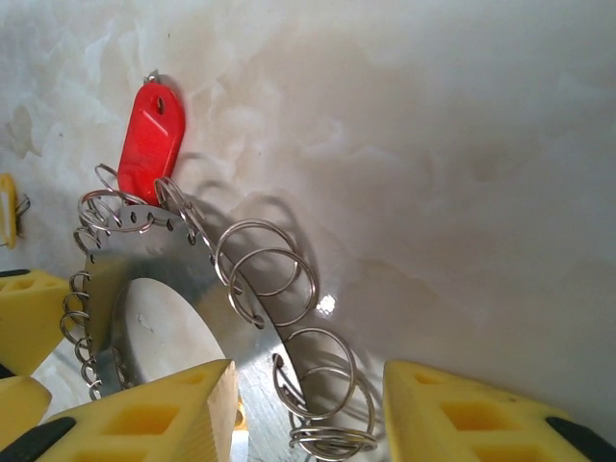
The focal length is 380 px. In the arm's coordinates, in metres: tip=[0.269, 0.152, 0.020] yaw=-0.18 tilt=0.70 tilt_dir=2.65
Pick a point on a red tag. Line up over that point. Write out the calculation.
Red tag: pixel (152, 130)
Where the gripper would land: (335, 359)
Gap right in the image ≈ -0.068 m
Gap up in the image ≈ 0.061 m
Image right, in the arm's axes = (cos(yaw), sin(yaw)) = (cos(-0.18), sin(-0.18)) = (0.984, -0.179)
Image up, in the arm's axes = (-sin(yaw), cos(yaw)) = (0.179, 0.984)
Move = gap right × image right + gap up × image up = -0.068 × (0.984, -0.179) + 0.061 × (0.179, 0.984) = (-0.056, 0.072) m
Target = tip + move = (0.269, 0.152) + (-0.056, 0.072) = (0.213, 0.224) m
Distance to move = √((-0.056)² + 0.072²) = 0.091 m
Lined up before moving (within 0.02 m)? 0.091 ≥ 0.02, so no
